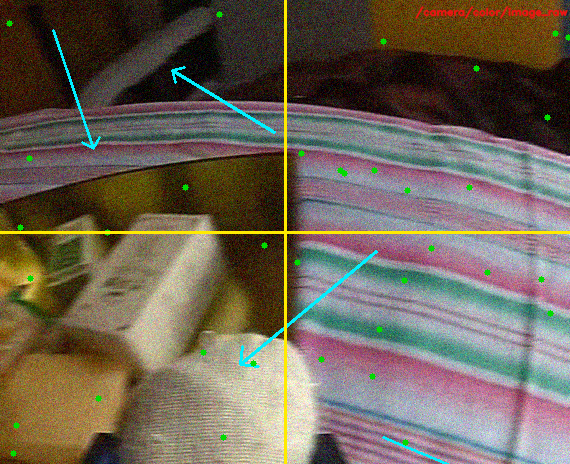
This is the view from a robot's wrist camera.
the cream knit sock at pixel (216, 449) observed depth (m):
0.088
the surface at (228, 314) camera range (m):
0.274
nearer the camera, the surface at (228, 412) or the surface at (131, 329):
surface at (228, 412)
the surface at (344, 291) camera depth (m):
0.278
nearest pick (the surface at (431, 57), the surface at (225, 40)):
surface at (431, 57)
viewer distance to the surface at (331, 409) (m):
0.219
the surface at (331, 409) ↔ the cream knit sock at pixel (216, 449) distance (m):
0.144
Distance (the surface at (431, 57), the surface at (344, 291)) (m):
0.461
